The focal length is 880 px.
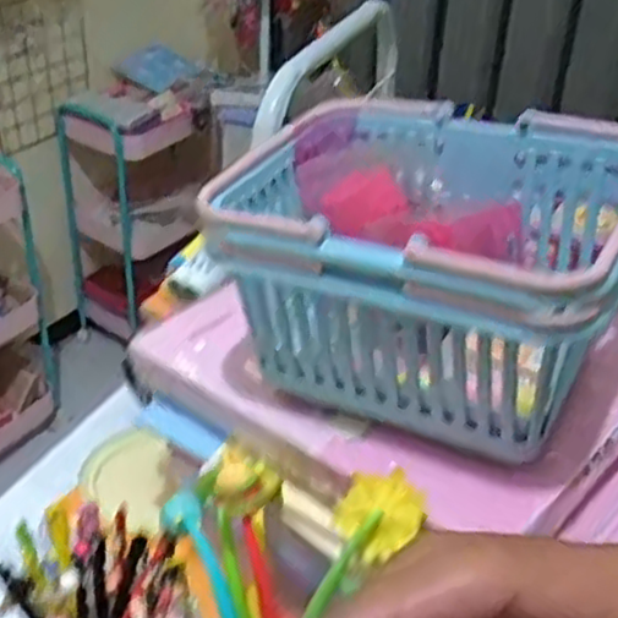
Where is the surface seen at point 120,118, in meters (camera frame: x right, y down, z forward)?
(-0.423, -0.428, 1.957)

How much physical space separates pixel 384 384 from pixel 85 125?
5.767 feet

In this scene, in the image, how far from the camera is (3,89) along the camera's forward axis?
1.868m

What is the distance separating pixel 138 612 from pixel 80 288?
6.651ft

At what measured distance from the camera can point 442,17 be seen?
6.785 ft

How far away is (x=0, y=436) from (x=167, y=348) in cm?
166.6

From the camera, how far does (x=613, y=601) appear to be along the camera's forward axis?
188mm

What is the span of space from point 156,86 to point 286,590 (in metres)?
1.880

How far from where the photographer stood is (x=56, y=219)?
7.055 feet

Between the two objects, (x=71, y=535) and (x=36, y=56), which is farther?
(x=36, y=56)

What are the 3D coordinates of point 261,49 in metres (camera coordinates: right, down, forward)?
(-0.108, -0.584, 1.983)

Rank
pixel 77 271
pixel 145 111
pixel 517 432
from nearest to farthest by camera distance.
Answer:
1. pixel 517 432
2. pixel 145 111
3. pixel 77 271

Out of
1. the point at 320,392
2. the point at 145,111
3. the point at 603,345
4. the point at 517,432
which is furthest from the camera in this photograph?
the point at 145,111

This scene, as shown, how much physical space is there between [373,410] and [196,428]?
4.17 inches

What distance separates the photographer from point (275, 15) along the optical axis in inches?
80.02

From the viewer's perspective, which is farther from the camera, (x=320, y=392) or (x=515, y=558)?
(x=320, y=392)

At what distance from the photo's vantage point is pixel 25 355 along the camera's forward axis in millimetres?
2062

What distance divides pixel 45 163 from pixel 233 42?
1.715 ft

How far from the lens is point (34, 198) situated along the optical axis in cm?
210.5

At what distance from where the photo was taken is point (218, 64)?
211.3cm

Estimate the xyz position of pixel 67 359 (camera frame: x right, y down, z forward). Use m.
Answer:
(-0.653, 0.136, 2.353)

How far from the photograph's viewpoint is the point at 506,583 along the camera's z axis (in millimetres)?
183
